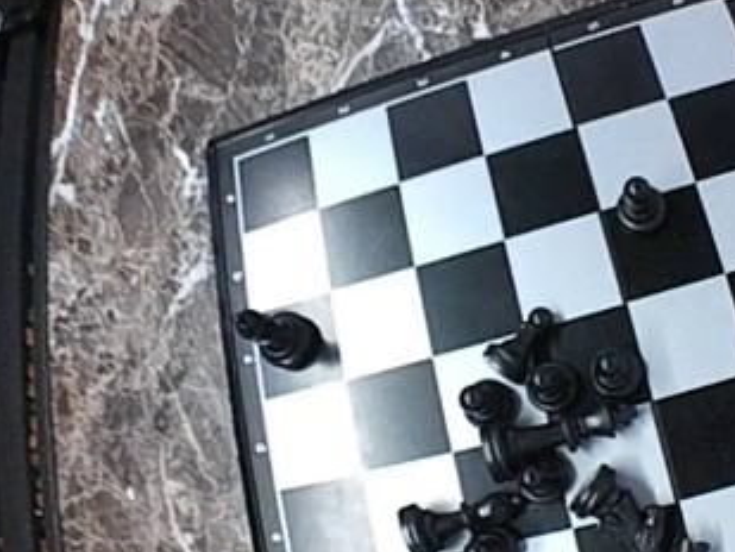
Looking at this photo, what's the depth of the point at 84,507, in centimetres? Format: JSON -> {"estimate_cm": 32.4}
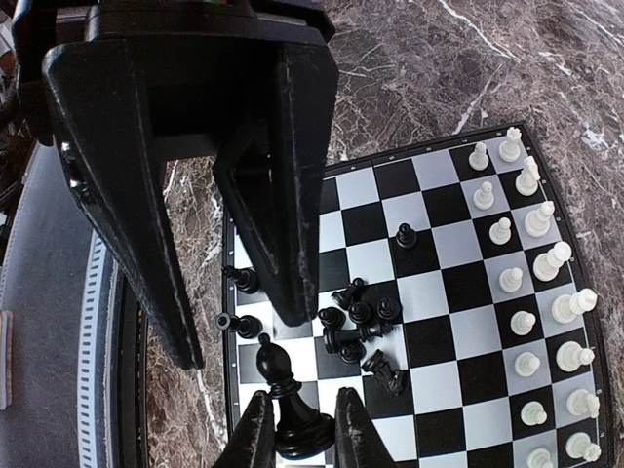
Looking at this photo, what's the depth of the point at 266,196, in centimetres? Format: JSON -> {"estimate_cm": 11.9}
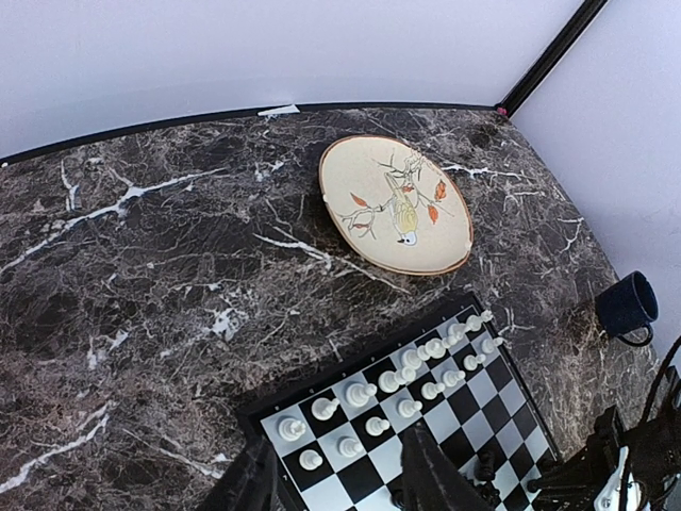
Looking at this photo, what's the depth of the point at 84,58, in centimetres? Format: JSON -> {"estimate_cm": 27.1}
